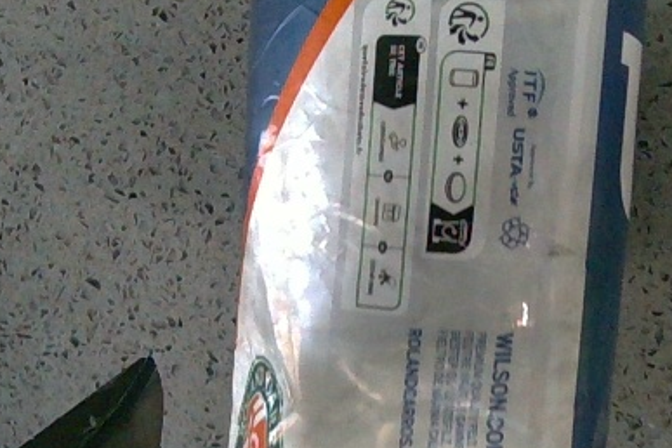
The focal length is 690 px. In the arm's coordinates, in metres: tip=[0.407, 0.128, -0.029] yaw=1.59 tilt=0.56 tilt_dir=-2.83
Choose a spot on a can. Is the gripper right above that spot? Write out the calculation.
Can: at (450, 2)
Going straight down, the gripper lands at: (438, 382)
Offset right in the image ≈ 0.001 m
Offset up in the image ≈ 0.053 m
Image right, in the arm's axes = (cos(yaw), sin(yaw)) = (cos(1.59), sin(1.59)) = (-0.019, 1.000)
Image up, in the arm's axes = (-sin(yaw), cos(yaw)) = (-1.000, -0.019)
Move = offset right * image right + offset up * image up = 0.001 * (-0.019, 1.000) + 0.053 * (-1.000, -0.019) = (-0.053, 0.000) m
New position = tip + move = (0.407, 0.128) + (-0.053, 0.000) = (0.354, 0.128) m
Distance to move = sqrt((-0.053)^2 + 0.000^2) = 0.053 m
Lined up (within 0.02 m)? 0.053 >= 0.02, so no
